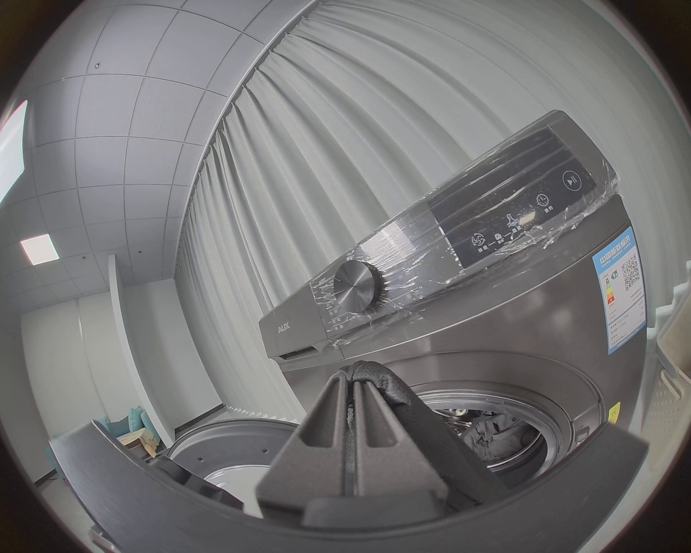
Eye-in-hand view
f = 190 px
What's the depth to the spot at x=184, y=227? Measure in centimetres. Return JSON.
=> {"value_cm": 242.2}
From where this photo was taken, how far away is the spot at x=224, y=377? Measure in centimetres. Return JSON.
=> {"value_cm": 224.1}
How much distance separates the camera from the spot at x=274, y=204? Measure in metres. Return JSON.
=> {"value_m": 1.034}
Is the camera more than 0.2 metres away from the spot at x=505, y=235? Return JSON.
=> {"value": false}
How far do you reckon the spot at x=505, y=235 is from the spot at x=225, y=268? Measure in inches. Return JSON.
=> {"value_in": 74.0}
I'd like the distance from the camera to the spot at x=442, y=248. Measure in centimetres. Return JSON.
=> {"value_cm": 16.3}
